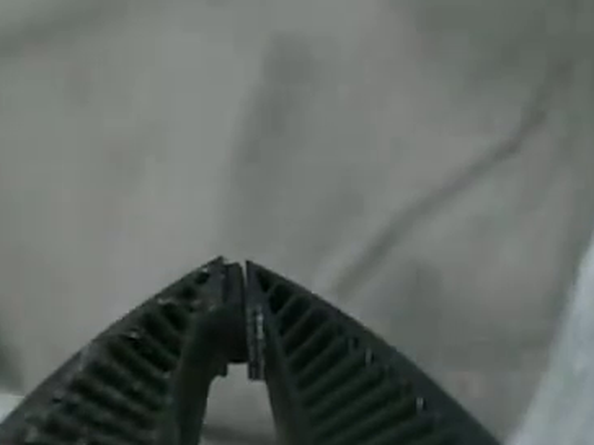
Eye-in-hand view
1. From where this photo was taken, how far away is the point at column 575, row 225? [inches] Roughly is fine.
8 inches.
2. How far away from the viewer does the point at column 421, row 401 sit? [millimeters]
98 millimeters.
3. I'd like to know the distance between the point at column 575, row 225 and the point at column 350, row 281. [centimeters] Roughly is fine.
6 centimeters.
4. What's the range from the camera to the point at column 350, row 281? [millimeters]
210 millimeters.
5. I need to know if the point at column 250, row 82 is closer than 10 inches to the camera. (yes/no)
Yes.
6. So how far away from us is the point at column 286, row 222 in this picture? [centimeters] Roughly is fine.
20 centimeters.
